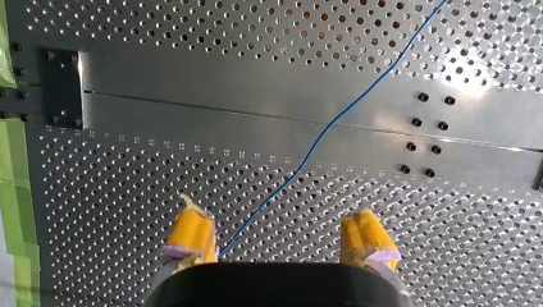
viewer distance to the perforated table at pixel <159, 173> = 518 mm
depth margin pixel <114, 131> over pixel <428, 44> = 73 mm
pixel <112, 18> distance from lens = 457 mm
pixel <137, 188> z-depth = 529 mm
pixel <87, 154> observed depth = 519 mm
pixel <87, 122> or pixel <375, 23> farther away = Pixel <87, 122>
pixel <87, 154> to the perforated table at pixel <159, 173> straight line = 99 mm
